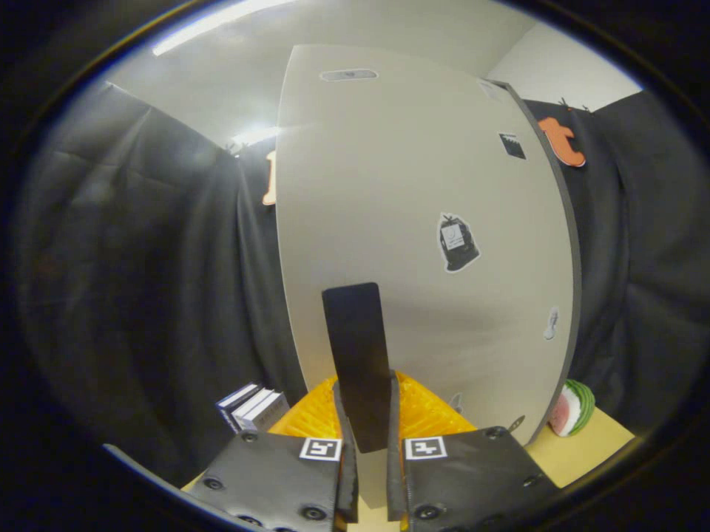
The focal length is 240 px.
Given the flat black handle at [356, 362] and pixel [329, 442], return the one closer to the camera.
Going with pixel [329, 442].
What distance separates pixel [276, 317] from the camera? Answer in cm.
Somewhere near 85.4 cm.
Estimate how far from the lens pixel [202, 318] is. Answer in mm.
692 mm.
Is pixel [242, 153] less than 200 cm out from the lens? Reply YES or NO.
YES
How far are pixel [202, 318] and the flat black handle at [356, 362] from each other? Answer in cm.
I'd say 78.7 cm.
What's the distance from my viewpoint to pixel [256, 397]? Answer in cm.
Its depth is about 48.5 cm.
